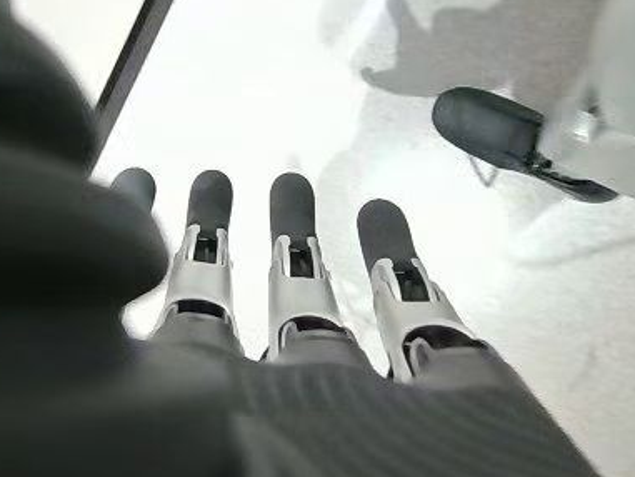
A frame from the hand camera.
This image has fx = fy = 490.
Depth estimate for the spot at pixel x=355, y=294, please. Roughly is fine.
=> 632 mm.
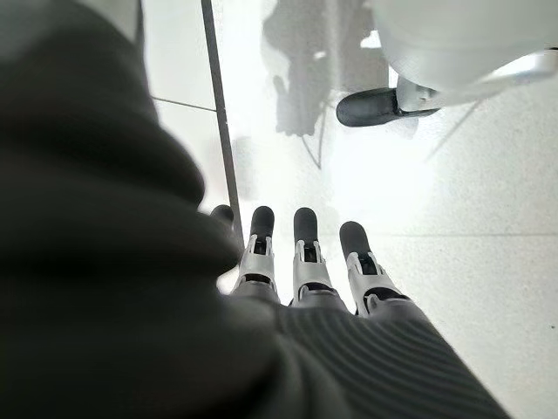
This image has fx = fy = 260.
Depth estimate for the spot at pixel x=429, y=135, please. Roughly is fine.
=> 481 mm.
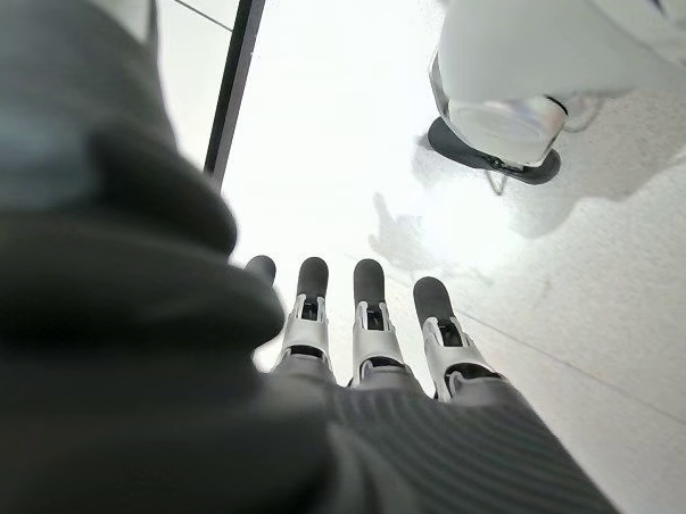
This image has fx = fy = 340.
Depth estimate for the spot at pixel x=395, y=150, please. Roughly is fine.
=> 569 mm.
